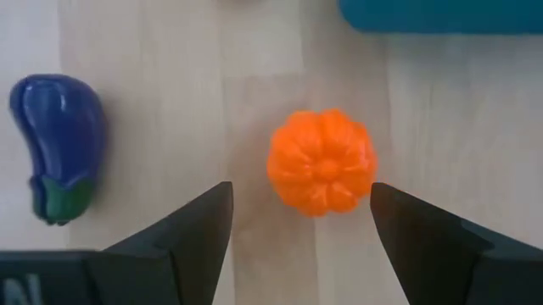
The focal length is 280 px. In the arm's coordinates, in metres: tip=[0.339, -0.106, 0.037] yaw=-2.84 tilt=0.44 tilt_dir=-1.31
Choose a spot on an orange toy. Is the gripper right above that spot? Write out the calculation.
Orange toy: pixel (323, 158)
Where the gripper would land: (294, 195)
Error right in the picture ≈ 0.013 m
Error up in the picture ≈ 0.017 m
Picture right, in the arm's axes = (cos(yaw), sin(yaw)) = (cos(-2.84), sin(-2.84)) = (-0.955, -0.297)
Picture up, in the arm's axes = (-sin(yaw), cos(yaw)) = (0.297, -0.955)
Move = error right · picture right + error up · picture up = 0.013 · (-0.955, -0.297) + 0.017 · (0.297, -0.955) = (-0.007, -0.020) m
Target = tip + move = (0.339, -0.106) + (-0.007, -0.020) = (0.332, -0.126) m
Length of the move = √((-0.007)² + (-0.020)²) = 0.021 m
Lined up (within 0.02 m)? 0.021 ≥ 0.02, so no
